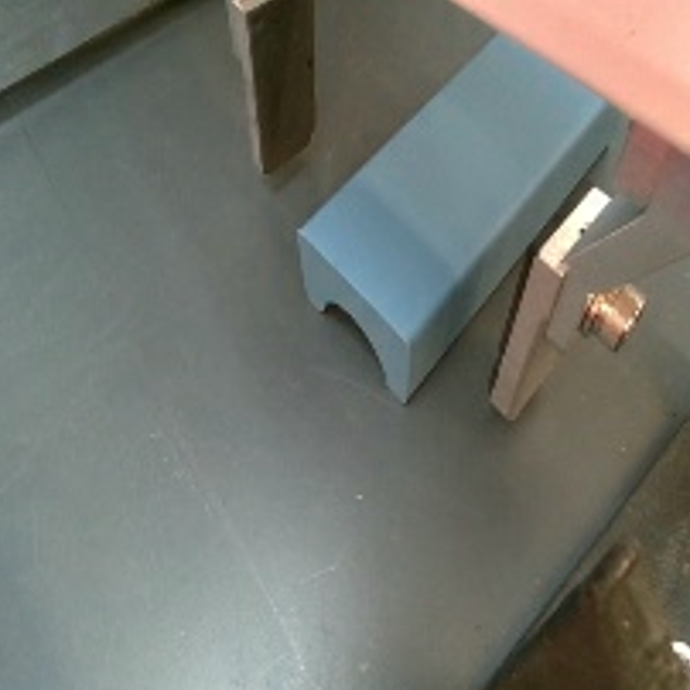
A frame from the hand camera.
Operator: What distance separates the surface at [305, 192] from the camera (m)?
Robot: 0.172 m
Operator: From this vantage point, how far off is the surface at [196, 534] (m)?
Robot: 0.128 m
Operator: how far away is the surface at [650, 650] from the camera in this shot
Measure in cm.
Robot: 4.8 cm
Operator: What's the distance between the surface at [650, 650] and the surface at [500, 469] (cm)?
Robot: 8.2 cm
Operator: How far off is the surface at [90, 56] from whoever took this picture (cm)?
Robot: 20.4 cm
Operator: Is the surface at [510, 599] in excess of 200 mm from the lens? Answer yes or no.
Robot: no
